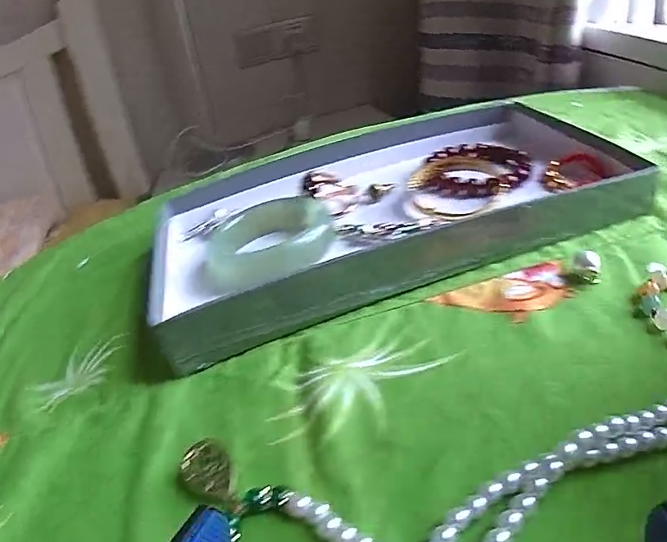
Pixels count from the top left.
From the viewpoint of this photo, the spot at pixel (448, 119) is 38.9 centimeters away.
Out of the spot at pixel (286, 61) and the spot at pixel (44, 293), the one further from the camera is the spot at pixel (286, 61).
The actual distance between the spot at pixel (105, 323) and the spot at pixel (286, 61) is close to 91.5 centimeters.
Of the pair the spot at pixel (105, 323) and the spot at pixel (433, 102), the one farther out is the spot at pixel (433, 102).
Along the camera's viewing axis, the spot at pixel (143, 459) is 19.4 centimeters out.
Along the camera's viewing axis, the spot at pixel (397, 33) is 108.7 centimeters out.
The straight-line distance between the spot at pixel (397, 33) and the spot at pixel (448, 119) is 82.5 centimeters.
